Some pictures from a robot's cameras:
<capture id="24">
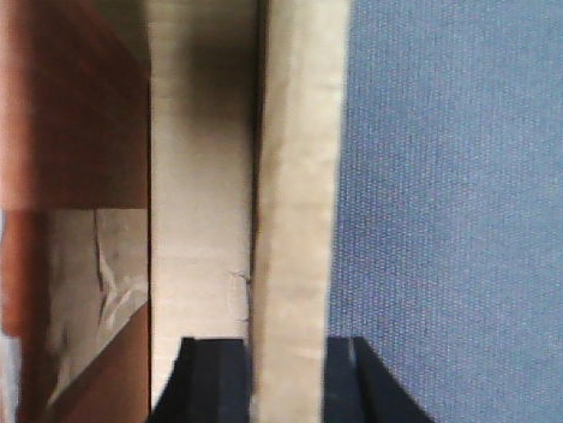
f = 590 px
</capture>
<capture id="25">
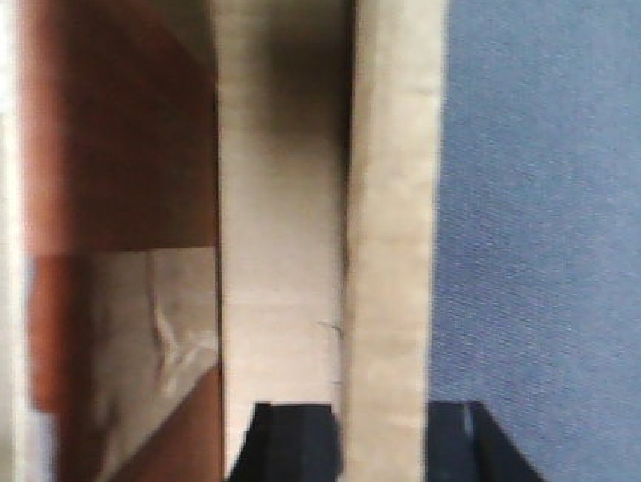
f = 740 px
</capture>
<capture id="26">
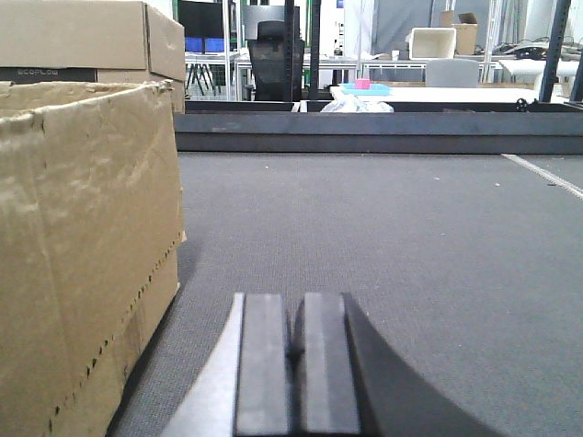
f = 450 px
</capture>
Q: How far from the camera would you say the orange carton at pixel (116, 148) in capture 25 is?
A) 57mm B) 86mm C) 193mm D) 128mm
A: D
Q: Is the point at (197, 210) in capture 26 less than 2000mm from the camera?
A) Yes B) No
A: A
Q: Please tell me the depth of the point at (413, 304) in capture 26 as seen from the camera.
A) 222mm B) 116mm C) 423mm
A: C
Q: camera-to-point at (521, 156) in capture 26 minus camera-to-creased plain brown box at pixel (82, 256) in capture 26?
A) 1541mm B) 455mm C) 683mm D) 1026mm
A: C
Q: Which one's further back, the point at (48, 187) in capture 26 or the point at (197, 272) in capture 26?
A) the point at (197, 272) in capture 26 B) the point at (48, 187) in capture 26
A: A
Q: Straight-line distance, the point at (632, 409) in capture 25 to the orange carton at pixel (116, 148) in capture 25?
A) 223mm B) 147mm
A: A
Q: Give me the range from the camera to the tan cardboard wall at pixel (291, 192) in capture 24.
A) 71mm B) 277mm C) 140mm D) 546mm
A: A
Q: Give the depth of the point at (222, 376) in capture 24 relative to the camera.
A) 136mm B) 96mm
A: B
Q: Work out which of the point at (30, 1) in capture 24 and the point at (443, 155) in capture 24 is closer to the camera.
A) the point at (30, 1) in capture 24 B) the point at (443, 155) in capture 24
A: A
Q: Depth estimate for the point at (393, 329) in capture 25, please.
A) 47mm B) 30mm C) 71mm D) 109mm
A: C
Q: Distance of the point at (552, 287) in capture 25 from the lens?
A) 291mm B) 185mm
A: A
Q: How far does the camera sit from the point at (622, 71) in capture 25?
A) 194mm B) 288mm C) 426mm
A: B
